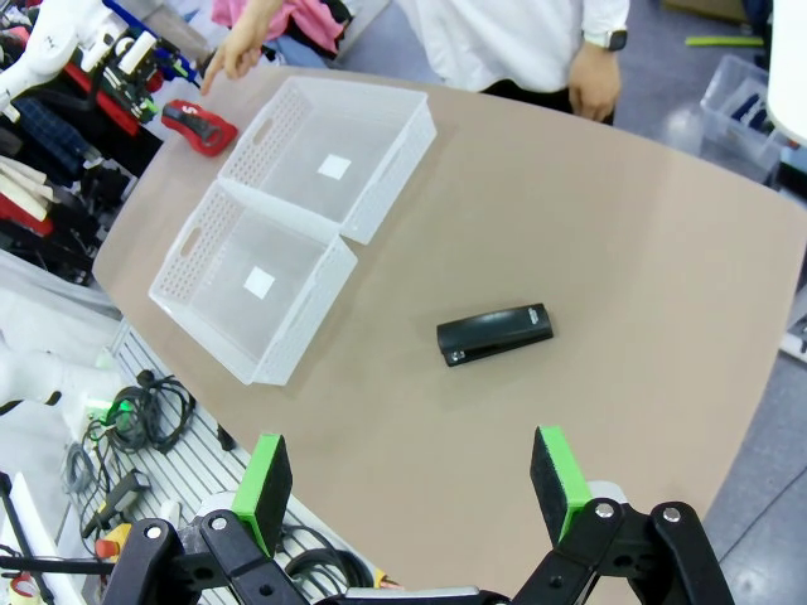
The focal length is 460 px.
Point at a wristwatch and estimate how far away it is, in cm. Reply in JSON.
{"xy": [612, 40], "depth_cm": 53.3}
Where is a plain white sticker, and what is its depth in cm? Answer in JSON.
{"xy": [334, 167], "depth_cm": 66.6}
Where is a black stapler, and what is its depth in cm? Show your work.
Position in the image: (477, 337)
Opposite edges: (440, 347), (547, 317)
Size in the image = √((547 - 440)² + (347 - 317)²) = 111 px
Real size ≈ 11.2 cm
Distance from the camera = focal length · real size / size in the image = 460 · 11.2 / 111 = 46.4 cm
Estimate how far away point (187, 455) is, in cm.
78.6
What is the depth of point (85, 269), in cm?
221.9
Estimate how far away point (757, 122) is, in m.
1.208
